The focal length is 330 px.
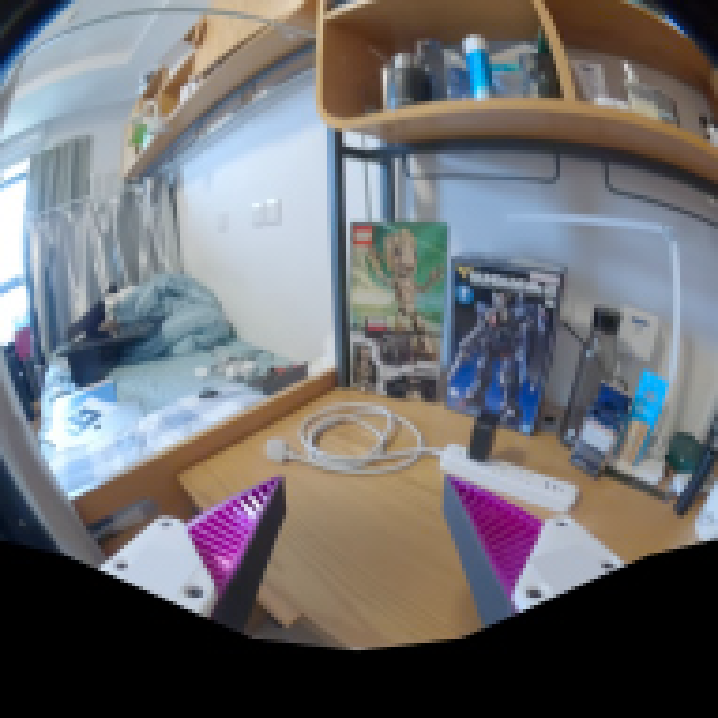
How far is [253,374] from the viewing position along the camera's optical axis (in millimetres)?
1127

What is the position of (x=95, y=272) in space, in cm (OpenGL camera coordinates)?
(-194.2, 62.5, -176.2)

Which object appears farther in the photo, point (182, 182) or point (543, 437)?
point (182, 182)

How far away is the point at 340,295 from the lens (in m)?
0.661

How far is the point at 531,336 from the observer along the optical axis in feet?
1.556

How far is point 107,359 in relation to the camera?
48.32 inches

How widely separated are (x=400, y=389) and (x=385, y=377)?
0.039 meters

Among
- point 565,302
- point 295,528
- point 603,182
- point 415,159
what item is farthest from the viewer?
point 415,159

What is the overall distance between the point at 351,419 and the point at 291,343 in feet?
2.174

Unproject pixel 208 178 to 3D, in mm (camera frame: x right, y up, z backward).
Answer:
(-744, 888, -1321)

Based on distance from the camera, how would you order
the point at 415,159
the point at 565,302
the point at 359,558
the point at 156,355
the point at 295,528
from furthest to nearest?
the point at 156,355, the point at 415,159, the point at 565,302, the point at 295,528, the point at 359,558

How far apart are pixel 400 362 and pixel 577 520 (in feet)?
1.478

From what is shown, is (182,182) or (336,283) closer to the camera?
(336,283)

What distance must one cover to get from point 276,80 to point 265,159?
1.062ft

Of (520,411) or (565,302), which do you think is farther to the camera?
(565,302)

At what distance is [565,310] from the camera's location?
0.573 metres

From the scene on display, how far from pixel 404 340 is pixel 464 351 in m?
0.127

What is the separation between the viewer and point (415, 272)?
1.954ft

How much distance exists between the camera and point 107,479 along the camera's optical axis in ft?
1.279

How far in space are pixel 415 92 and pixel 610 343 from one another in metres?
0.505

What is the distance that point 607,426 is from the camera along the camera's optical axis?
381 millimetres

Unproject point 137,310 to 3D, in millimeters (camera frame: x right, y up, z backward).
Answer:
(-1204, 259, -1474)

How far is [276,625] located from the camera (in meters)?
0.444
